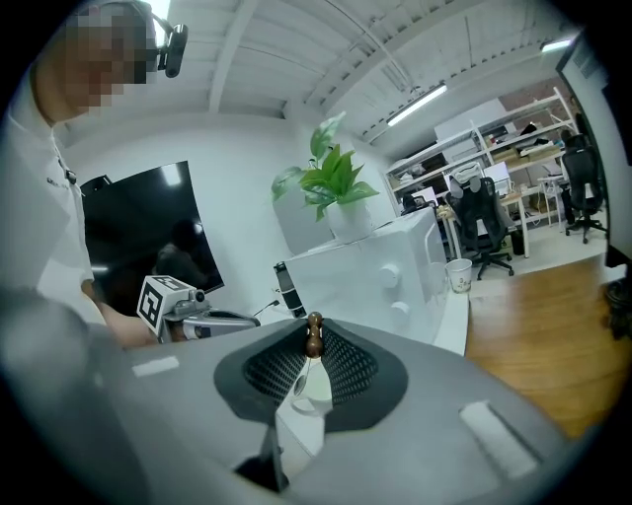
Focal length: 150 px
the point at <428, 290> distance from viewpoint (m)	0.23
the point at <418, 145> distance from viewpoint (m)	2.97
farther target (the point at <185, 213>, the point at <259, 176>)	point at <259, 176>
the point at <424, 128> camera range (m)	2.44
